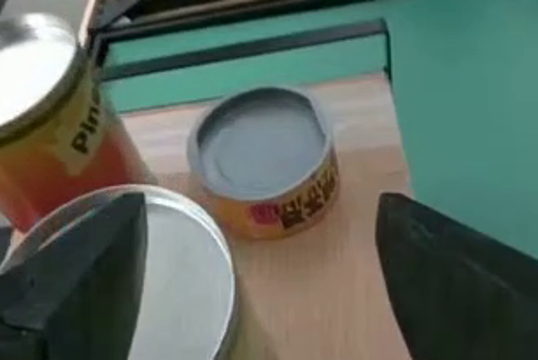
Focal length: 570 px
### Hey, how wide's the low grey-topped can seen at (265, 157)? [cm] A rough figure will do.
6cm

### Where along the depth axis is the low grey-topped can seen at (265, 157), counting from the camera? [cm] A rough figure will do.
24cm

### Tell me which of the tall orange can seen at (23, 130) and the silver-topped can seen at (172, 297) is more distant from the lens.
the tall orange can

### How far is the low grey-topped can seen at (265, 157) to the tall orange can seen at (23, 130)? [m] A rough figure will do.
0.10m

